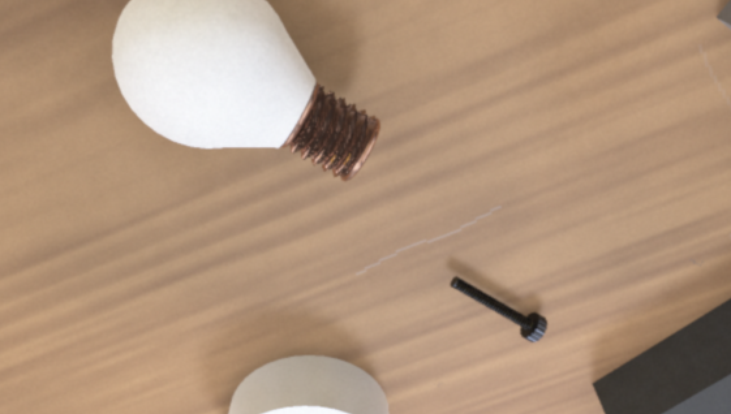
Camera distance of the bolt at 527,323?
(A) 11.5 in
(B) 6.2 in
B
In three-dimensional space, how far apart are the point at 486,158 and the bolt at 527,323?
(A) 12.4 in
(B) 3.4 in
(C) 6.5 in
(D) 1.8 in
D
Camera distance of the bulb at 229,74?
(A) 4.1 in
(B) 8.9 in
A
